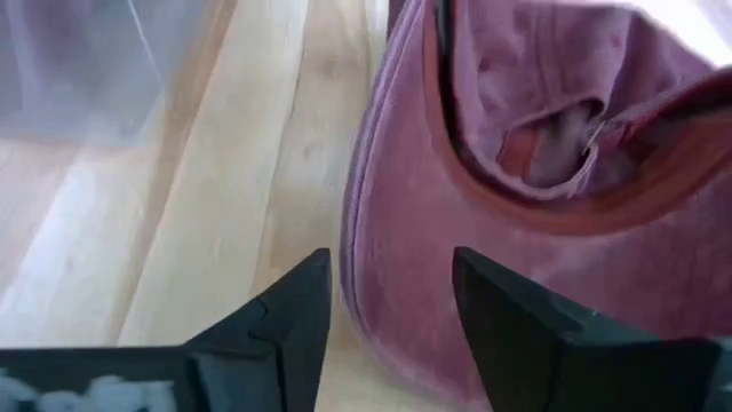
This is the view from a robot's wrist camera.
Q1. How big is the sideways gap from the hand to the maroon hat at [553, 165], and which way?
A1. Just about 8 centimetres right.

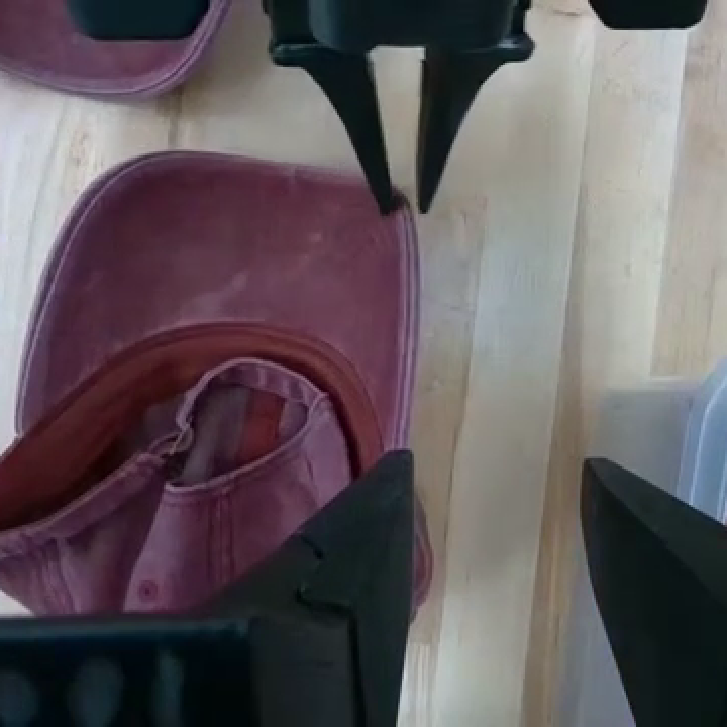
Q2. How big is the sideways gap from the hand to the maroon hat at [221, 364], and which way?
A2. Just about 11 centimetres left.

